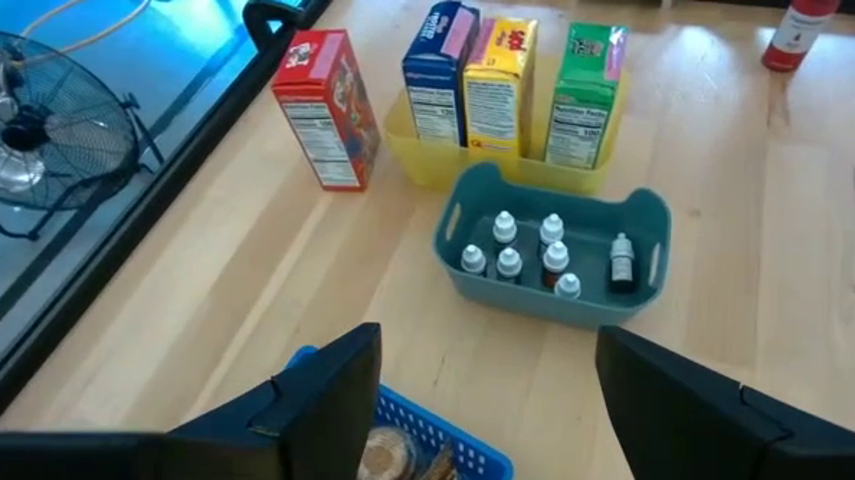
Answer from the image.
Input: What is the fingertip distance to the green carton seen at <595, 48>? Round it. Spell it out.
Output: twenty-eight centimetres
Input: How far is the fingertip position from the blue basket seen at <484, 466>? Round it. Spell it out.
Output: nineteen centimetres
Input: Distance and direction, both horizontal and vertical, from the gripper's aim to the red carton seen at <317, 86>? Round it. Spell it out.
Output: left by ten centimetres and up by six centimetres
